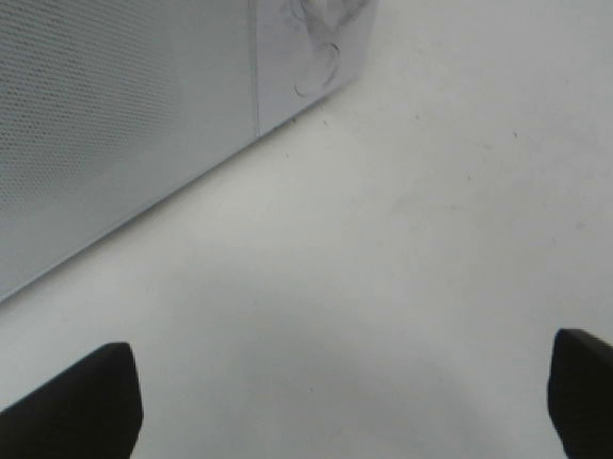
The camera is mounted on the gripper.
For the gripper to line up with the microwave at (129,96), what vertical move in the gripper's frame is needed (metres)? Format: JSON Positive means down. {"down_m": -0.046}
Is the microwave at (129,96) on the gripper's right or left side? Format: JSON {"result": "left"}
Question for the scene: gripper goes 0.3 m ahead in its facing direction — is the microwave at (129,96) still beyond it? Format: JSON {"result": false}
